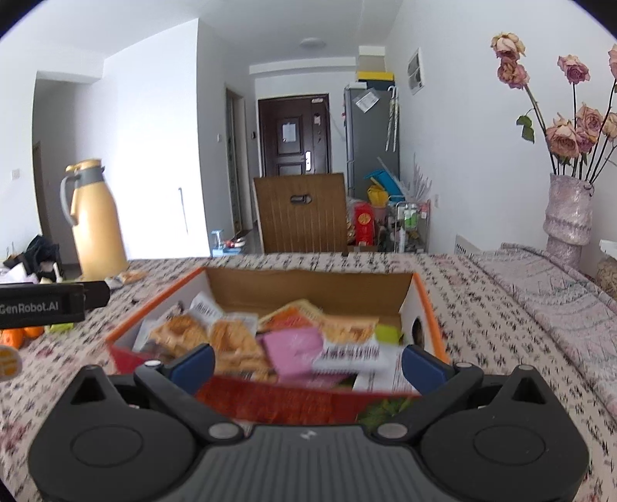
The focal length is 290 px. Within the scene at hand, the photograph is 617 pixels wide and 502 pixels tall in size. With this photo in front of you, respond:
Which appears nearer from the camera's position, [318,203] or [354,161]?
[318,203]

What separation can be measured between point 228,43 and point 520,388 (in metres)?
4.07

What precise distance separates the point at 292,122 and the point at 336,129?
2.375 feet

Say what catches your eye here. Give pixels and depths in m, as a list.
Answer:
- pink packet (295, 349): 0.262 m

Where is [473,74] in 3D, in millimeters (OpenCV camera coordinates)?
(752, -939, 906)

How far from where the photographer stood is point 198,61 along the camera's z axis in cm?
205.5

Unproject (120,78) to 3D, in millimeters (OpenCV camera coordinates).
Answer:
(-2069, -2192, 2034)

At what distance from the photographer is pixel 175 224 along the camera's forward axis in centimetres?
269.0

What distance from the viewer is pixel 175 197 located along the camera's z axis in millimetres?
2573

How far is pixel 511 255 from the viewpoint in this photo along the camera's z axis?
57.4 cm

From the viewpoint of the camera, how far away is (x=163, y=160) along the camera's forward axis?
242.2cm

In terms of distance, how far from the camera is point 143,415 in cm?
5.4

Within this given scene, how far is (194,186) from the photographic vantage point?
2528mm

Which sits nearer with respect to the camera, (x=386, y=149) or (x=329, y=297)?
(x=329, y=297)

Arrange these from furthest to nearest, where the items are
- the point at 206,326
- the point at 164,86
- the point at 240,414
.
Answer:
the point at 164,86 → the point at 206,326 → the point at 240,414

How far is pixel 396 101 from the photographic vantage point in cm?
242.5

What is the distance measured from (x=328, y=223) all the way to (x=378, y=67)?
2950 mm

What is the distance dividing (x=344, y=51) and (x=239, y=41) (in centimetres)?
147.0
